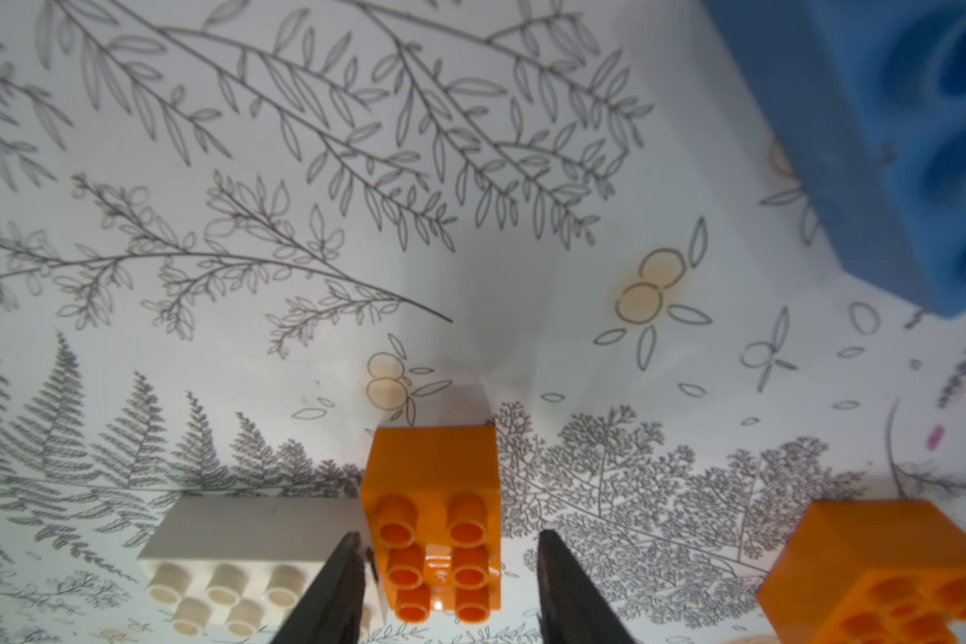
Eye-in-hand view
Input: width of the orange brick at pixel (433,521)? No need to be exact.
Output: Around 3 cm
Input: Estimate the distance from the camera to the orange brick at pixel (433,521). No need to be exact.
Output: Around 9 cm
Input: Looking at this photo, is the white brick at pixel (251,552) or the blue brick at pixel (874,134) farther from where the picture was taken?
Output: The white brick
